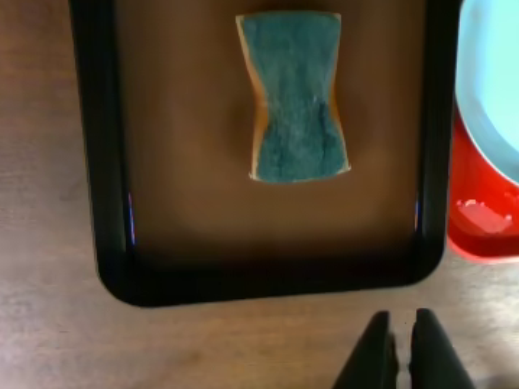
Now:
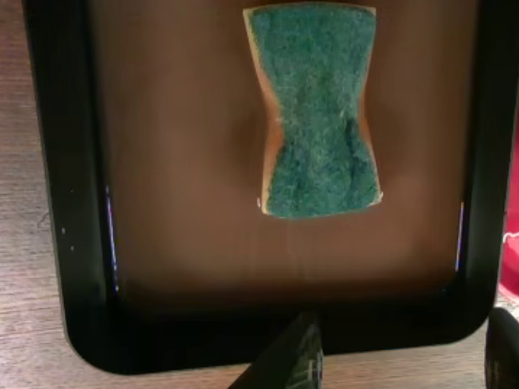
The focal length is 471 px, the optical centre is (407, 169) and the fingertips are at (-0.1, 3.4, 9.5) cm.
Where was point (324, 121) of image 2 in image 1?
[300, 104]
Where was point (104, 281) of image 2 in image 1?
[125, 238]
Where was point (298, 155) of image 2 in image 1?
[280, 132]
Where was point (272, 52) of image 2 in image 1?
[259, 50]
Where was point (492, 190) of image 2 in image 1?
[439, 163]
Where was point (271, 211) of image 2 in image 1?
[259, 177]
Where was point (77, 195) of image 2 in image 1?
[105, 165]
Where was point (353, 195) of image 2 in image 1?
[325, 164]
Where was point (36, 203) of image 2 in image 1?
[66, 174]
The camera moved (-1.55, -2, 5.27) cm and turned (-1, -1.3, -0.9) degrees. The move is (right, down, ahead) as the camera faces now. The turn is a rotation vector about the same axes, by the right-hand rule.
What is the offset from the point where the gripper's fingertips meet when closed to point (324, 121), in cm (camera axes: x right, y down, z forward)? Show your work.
Same point in image 1: (300, 104)
Lens distortion: small
Corrected for the turn = (300, 104) rotated by (1, 1.3, 0.9) degrees = (312, 94)
Shift in y = 94 - 121 = -27 px
Pixels from centre = 94 - 169 = -75 px
Depth = (focal length * move down - pixels from centre * move ahead) / shift = (471 * (-2) - (-75) * 5.27) / (-27) = (-942 - (-395.25)) / (-27) = -546.75 / (-27) = 20.2 cm
Right of the camera = (x - centre x) * depth / focal length = (324 - 407) * 20.2 / 471 = -3.6 cm
Down from the camera = (y - centre y) * depth / focal length = (121 - 169) * 20.2 / 471 = -2.1 cm
Offset = (right, down, depth) - fingertips = (-3.6, -2.1, 20.2) - (-0.1, 3.4, 9.5) = (-3.5, -5.5, 10.7) cm
Would closing now pinch that exact spot? no
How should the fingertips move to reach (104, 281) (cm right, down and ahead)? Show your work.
Same point in image 1: (125, 238)
Lens distortion: small
Corrected for the turn = (125, 238) rotated by (1, 1.3, 0.9) degrees = (139, 224)
Shift in y = 224 - 281 = -57 px
Pixels from centre = 224 - 169 = 55 px
Depth = (focal length * move down - pixels from centre * move ahead) / shift = (471 * (-2) - 55 * 5.27) / (-57) = (-942 - 289.85) / (-57) = -1231.85 / (-57) = 21.6 cm
Right of the camera = (x - centre x) * depth / focal length = (104 - 407) * 21.6 / 471 = -13.9 cm
Down from the camera = (y - centre y) * depth / focal length = (281 - 169) * 21.6 / 471 = 5.1 cm
Offset = (right, down, depth) - fingertips = (-13.9, 5.1, 21.6) - (-0.1, 3.4, 9.5) = (-13.8, 1.7, 12.1) cm
Would closing now pinch that exact spot? no
